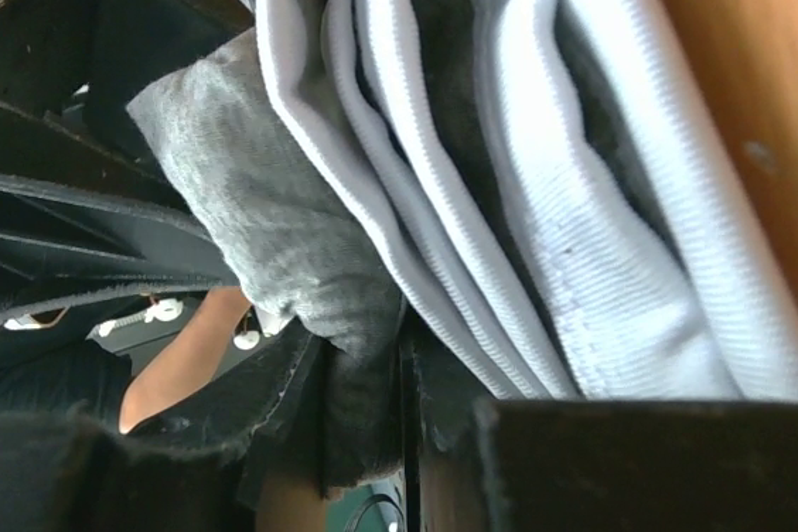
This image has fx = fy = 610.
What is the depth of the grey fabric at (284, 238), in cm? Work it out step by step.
Physical size ≈ 7.9 cm
Edge pixels: (191, 67), (393, 437)
Size in pixels = sqrt((393 - 191)^2 + (437 - 67)^2) = 422 px
Distance = focal length * physical size / size in pixels = 610 * 7.9 / 422 = 11.4 cm
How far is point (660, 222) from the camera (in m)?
0.067
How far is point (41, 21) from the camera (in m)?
0.146
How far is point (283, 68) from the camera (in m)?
0.095
